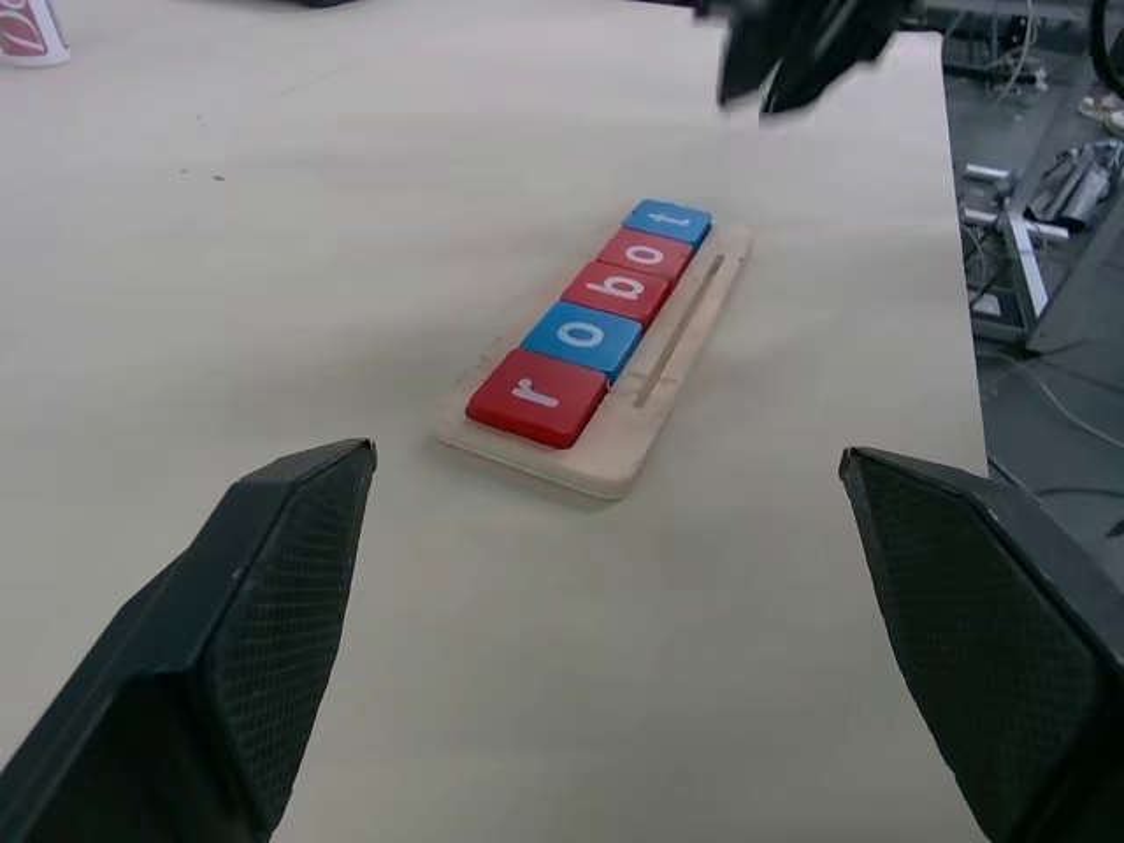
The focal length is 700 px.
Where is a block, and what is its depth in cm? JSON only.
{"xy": [540, 399], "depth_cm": 20.1}
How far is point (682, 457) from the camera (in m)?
0.201
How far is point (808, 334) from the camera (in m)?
0.251
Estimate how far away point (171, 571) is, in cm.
6.4
